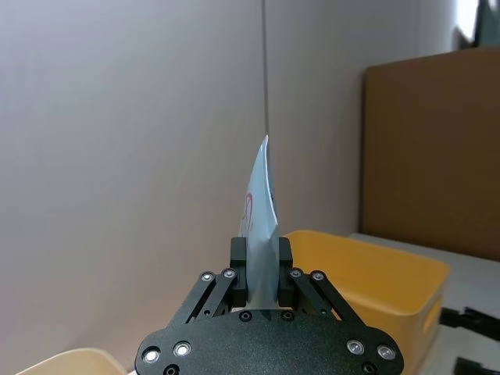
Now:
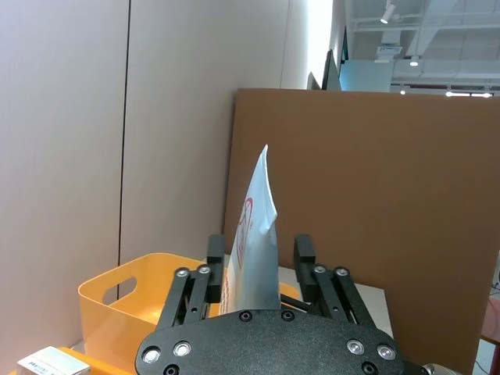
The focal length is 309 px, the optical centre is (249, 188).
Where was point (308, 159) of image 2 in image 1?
[454, 130]
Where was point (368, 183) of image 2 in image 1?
out of view
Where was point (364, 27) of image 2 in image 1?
out of view
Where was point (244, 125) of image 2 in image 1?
[376, 104]
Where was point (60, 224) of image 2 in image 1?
[228, 206]
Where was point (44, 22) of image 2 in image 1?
[208, 52]
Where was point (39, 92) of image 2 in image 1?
[208, 105]
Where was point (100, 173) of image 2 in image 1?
[252, 164]
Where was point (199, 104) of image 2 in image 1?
[329, 91]
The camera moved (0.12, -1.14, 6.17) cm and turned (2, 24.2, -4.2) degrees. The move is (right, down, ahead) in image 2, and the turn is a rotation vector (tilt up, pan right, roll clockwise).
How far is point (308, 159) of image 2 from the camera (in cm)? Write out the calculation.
In image 1: (454, 130)
Lens distortion: small
Without the rotation = (454, 130) rotated by (-2, -24.2, 4.2) degrees = (302, 158)
Disparity in x = 302 - 308 = -6 px, too small to triangulate
Estimated depth ≈ 85.3 cm
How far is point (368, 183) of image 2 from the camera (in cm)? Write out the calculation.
In image 1: out of view, so can't triangulate
Estimated depth ≈ 79.6 cm
